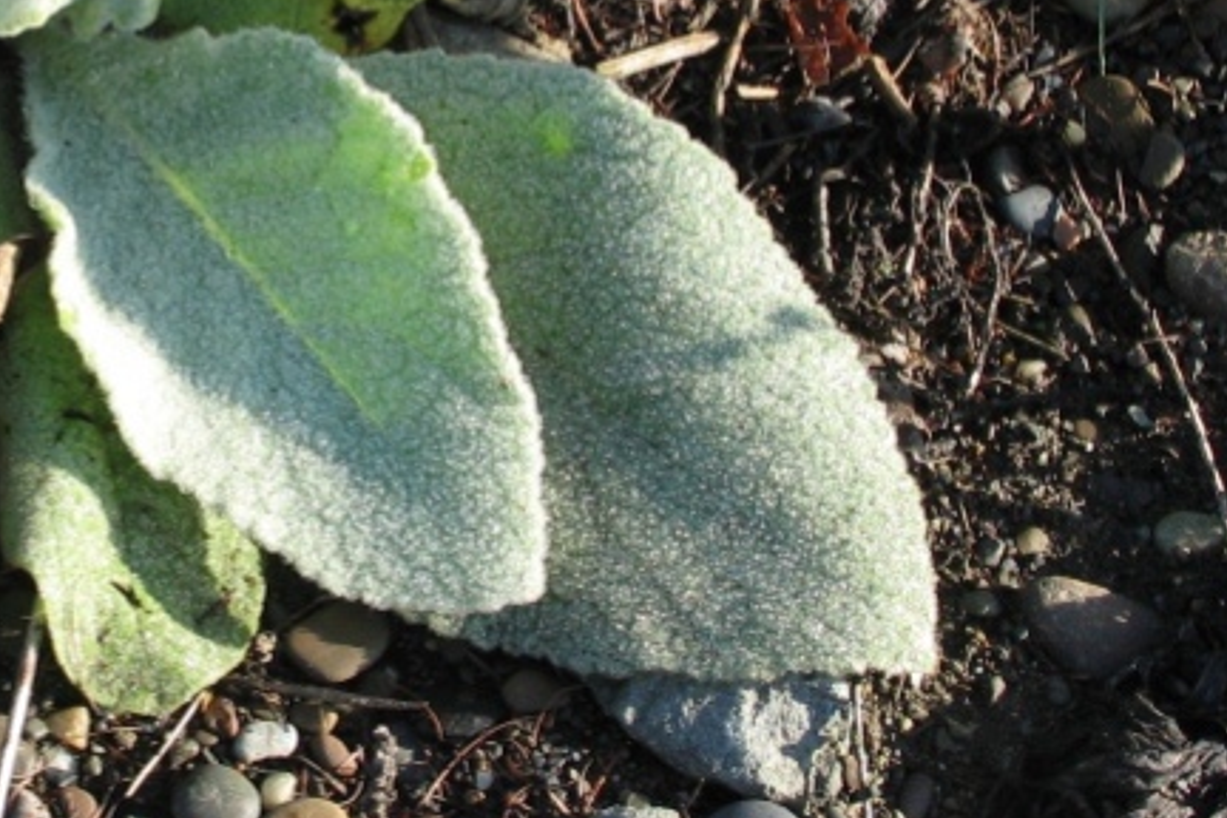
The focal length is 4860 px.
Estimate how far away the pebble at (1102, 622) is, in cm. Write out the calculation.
Opposite edges: (1024, 592), (1153, 651)
Physical span ~ 3.1 cm
Apparent span = sqrt((1153 - 1024)**2 + (651 - 592)**2) = 142 px
Distance from the camera = focal length * physical span / apparent span = 4860 * 3.1 / 142 = 106.1 cm
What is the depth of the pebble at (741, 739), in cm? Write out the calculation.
Opposite edges: (598, 700), (857, 706)
Physical span ~ 5.5 cm
Apparent span = sqrt((857 - 598)**2 + (706 - 700)**2) = 259 px
Distance from the camera = focal length * physical span / apparent span = 4860 * 5.5 / 259 = 103.2 cm
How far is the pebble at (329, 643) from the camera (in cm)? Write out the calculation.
Opposite edges: (280, 641), (390, 641)
Physical span ~ 2.4 cm
Apparent span = 390 - 280 = 110 px
Distance from the camera = focal length * physical span / apparent span = 4860 * 2.4 / 110 = 106.0 cm
